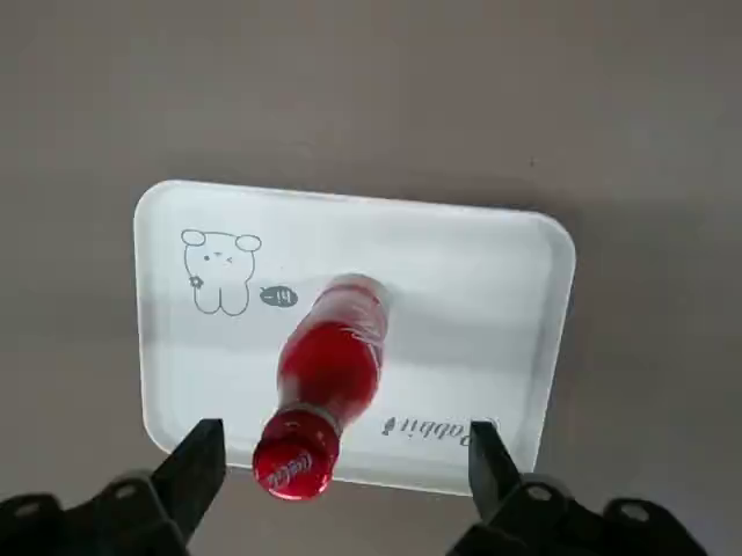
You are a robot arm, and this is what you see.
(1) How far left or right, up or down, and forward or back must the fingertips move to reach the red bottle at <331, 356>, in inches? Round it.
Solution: left 0, up 0, forward 2
